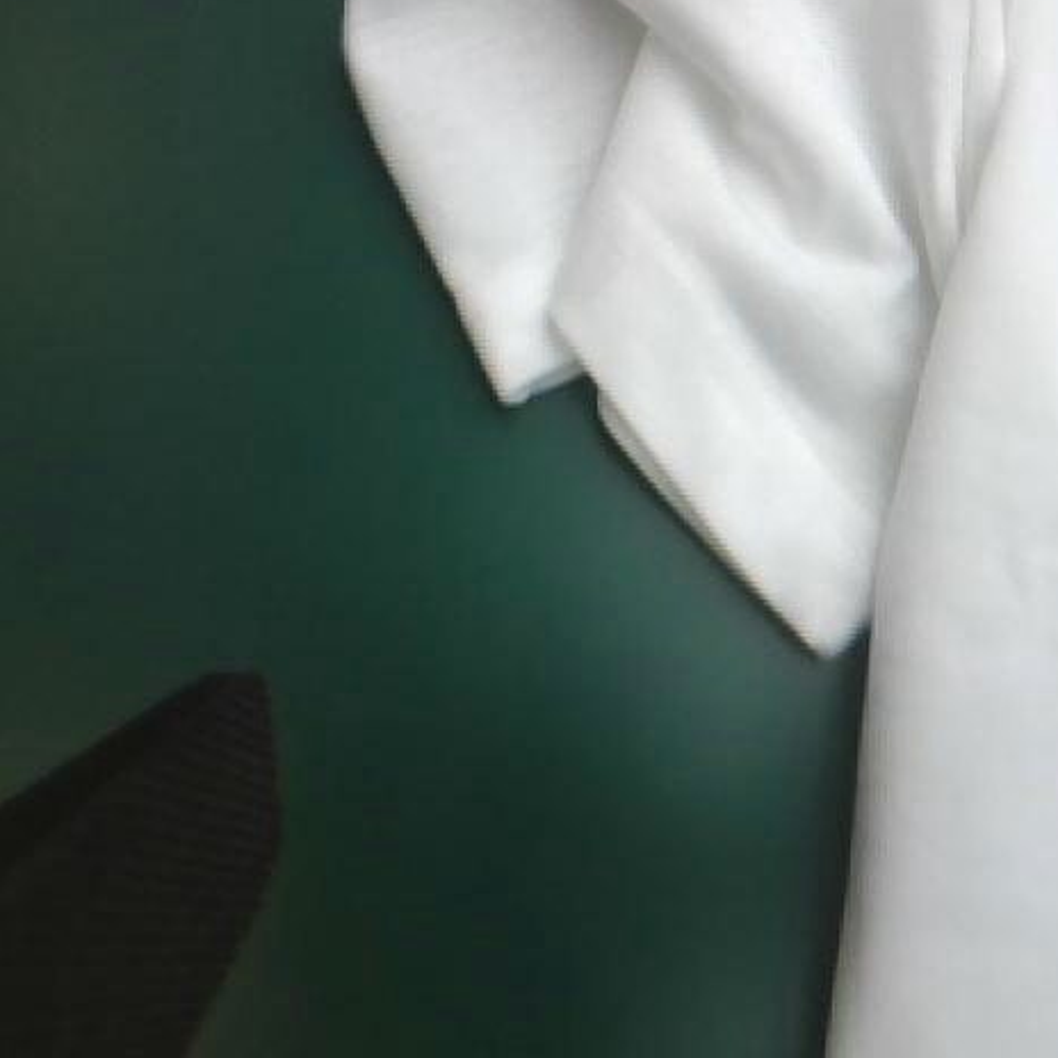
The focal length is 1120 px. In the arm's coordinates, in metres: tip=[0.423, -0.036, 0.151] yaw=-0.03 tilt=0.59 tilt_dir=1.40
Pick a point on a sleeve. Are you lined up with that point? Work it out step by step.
Sleeve: pixel (491, 67)
Going straight down, the gripper lands at: (651, 737)
Offset right in the picture ≈ -0.028 m
Offset up in the picture ≈ 0.124 m
Picture right, in the arm's axes = (cos(yaw), sin(yaw)) = (cos(-0.03), sin(-0.03)) = (1.000, -0.030)
Picture up, in the arm's axes = (-sin(yaw), cos(yaw)) = (0.030, 1.000)
Move = offset right × picture right + offset up × picture up = -0.028 × (1.000, -0.030) + 0.124 × (0.030, 1.000) = (-0.024, 0.125) m
Goal = tip + move = (0.423, -0.036) + (-0.024, 0.125) = (0.399, 0.089) m
Length of the move = √((-0.024)² + 0.125²) = 0.127 m
Lined up (within 0.02 m)? 0.127 ≥ 0.02, so no
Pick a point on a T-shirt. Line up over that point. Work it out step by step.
T-shirt: pixel (988, 288)
Going straight down, the gripper lands at: (651, 737)
Offset right in the picture ≈ 0.066 m
Offset up in the picture ≈ 0.081 m
Picture right, in the arm's axes = (cos(yaw), sin(yaw)) = (cos(-0.03), sin(-0.03)) = (1.000, -0.030)
Picture up, in the arm's axes = (-sin(yaw), cos(yaw)) = (0.030, 1.000)
Move = offset right × picture right + offset up × picture up = 0.066 × (1.000, -0.030) + 0.081 × (0.030, 1.000) = (0.068, 0.079) m
Goal = tip + move = (0.423, -0.036) + (0.068, 0.079) = (0.491, 0.043) m
Length of the move = √(0.068² + 0.079²) = 0.104 m
Lined up before moving (within 0.02 m)? 0.104 ≥ 0.02, so no
